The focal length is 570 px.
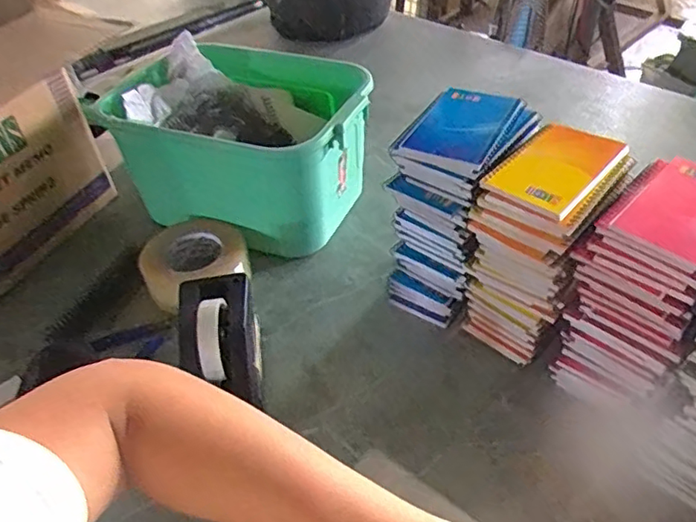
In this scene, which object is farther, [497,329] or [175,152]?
[175,152]

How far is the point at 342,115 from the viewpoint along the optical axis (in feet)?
2.316

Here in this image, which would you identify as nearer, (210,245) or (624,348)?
(624,348)

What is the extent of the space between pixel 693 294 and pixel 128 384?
410 mm

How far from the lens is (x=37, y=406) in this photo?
11.87 inches

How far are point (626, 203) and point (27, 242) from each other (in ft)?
2.545

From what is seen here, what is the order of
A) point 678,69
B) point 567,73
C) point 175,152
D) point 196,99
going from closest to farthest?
point 175,152 < point 196,99 < point 567,73 < point 678,69

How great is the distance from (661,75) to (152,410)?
239.1 cm

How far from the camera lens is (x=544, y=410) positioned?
0.597m

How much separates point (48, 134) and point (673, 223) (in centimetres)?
80.4

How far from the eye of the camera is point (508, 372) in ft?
2.102

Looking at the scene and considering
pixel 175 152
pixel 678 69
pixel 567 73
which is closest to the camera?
pixel 175 152

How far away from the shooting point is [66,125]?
859mm

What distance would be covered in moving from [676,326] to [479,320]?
0.227m

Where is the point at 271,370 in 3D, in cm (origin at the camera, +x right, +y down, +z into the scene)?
(-8.9, 12.7, 66.5)

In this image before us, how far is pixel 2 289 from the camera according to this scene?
0.812 metres

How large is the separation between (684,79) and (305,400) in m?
2.034

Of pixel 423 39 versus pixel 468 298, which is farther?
pixel 423 39

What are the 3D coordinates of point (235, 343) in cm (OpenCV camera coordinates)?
(-11.3, 8.4, 58.1)

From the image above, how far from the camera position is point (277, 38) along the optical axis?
147.1 centimetres

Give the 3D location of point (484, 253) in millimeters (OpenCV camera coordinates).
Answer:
(136, -8, 563)

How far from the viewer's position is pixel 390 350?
676mm

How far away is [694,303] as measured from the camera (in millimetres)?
439
